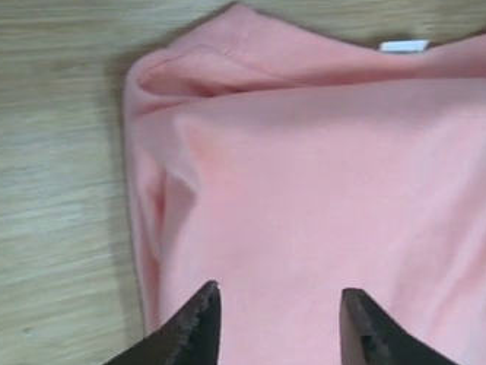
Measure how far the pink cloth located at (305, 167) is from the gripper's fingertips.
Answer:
9.1 cm
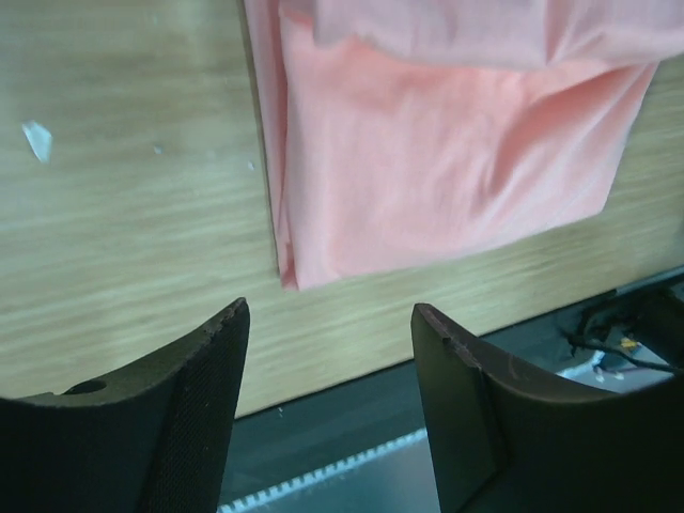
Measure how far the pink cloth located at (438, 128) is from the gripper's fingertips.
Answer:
12.0 cm
